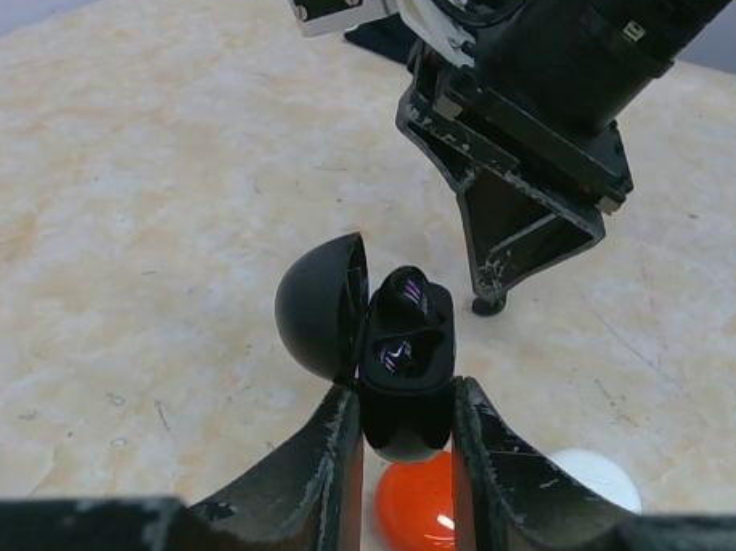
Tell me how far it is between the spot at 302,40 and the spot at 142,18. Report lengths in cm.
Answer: 16.6 cm
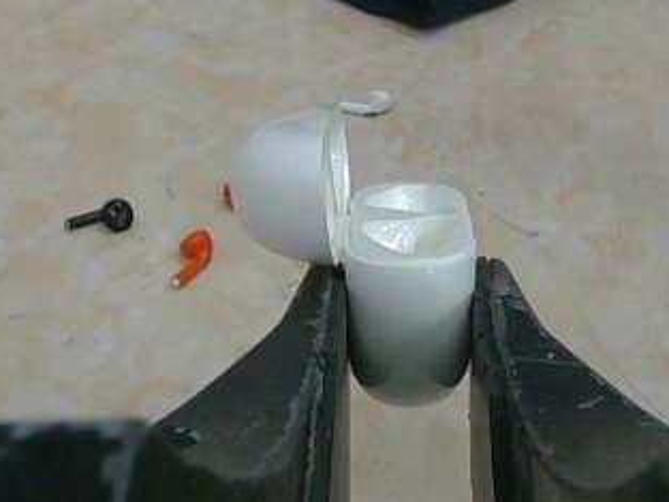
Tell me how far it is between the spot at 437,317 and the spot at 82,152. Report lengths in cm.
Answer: 39.2 cm
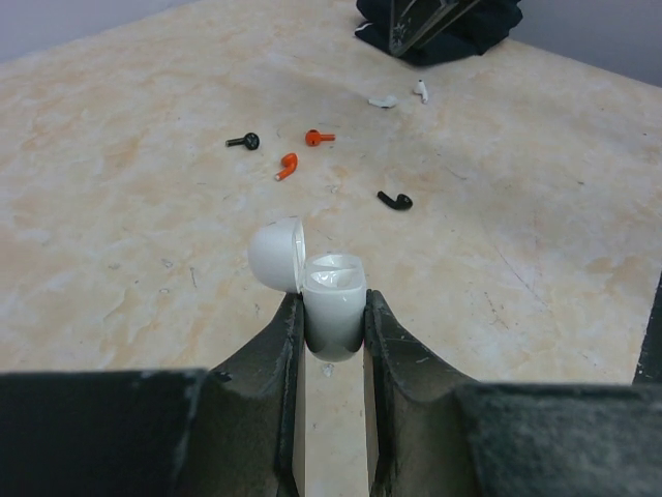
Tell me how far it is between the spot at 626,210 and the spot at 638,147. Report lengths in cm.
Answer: 12.0 cm
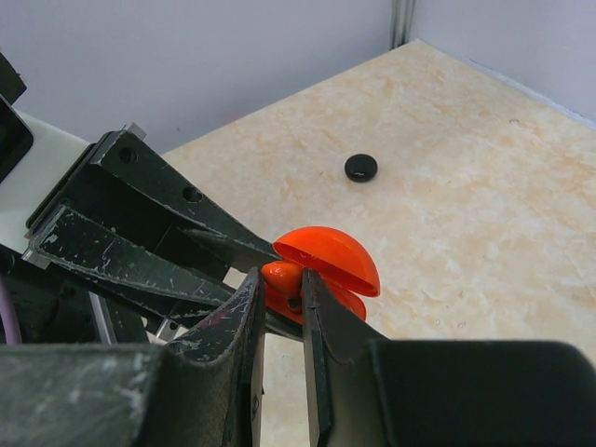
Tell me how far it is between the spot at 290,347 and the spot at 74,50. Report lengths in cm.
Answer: 51.3 cm
